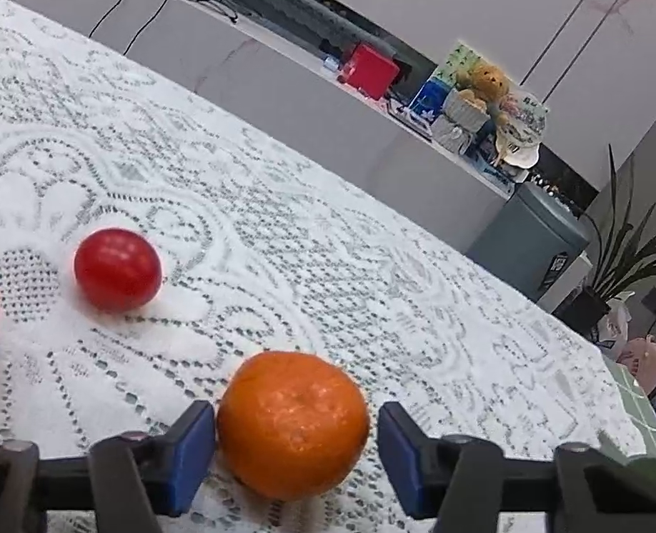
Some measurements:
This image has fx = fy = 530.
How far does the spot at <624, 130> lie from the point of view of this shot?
1.65 metres.
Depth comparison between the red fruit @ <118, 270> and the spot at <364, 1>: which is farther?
The spot at <364, 1>.
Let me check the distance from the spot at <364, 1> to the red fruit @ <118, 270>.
1.58 metres.
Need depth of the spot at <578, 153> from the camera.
1.71 metres.
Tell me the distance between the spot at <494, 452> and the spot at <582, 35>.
1.81 metres.
